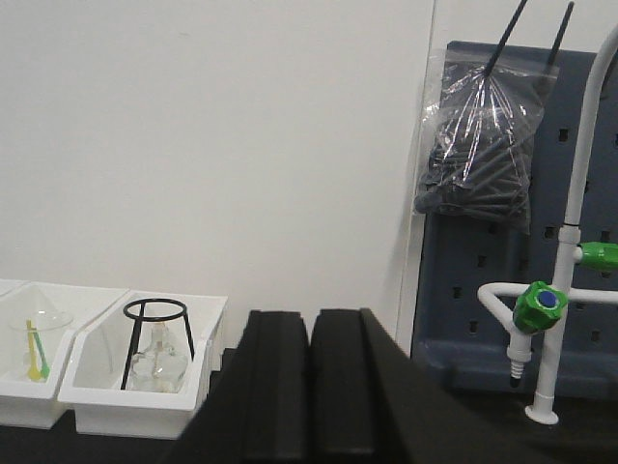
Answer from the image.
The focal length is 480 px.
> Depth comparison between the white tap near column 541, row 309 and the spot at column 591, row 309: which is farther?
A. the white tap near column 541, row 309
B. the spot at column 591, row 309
B
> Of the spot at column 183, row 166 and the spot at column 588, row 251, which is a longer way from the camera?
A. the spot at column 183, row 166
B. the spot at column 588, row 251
A
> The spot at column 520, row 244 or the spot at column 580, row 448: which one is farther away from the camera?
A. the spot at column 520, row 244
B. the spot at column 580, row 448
A
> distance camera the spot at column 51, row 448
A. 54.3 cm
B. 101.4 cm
A
